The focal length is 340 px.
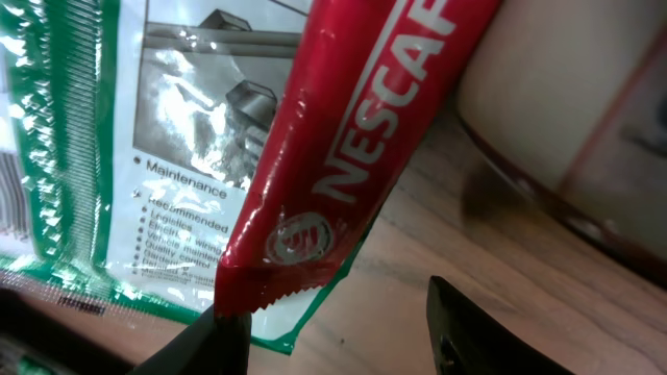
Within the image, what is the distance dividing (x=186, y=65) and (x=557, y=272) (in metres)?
0.122

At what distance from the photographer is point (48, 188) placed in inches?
3.35

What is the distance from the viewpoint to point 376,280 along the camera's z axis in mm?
132

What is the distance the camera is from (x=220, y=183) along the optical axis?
0.260ft

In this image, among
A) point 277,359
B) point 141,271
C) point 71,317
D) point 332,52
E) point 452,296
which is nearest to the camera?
point 332,52

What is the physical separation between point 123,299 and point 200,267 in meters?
0.044

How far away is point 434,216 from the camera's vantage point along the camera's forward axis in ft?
0.366

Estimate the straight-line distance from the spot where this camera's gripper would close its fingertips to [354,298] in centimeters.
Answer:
4.9

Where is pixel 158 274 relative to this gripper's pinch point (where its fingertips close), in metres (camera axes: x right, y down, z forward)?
(-0.051, -0.009, 0.005)

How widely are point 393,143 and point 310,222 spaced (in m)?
0.026

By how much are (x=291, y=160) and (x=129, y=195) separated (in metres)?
0.046

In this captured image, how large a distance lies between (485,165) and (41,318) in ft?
0.978

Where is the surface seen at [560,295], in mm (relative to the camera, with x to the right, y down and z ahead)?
(78, 37, 113)

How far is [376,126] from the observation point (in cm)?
6.6

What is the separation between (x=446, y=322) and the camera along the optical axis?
7.9 centimetres

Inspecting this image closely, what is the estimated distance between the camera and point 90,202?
87mm

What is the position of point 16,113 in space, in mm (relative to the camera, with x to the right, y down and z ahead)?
(-69, -16, 74)

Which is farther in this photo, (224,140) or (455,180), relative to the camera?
(455,180)

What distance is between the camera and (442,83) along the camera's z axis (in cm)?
6.2

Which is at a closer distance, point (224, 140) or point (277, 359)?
point (224, 140)

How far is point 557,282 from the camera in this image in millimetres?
111

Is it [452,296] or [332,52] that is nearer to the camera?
[332,52]

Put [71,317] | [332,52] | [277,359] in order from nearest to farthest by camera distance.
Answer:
[332,52] < [277,359] < [71,317]

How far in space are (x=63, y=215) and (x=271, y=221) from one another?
61 millimetres

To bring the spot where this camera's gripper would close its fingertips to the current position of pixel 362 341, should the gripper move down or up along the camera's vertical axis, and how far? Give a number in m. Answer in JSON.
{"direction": "down", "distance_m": 0.036}

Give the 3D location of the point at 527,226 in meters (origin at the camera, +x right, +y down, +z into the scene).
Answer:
(0.061, 0.013, 0.104)

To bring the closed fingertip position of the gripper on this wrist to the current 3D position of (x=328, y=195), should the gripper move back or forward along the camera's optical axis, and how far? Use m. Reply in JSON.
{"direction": "back", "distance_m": 0.020}
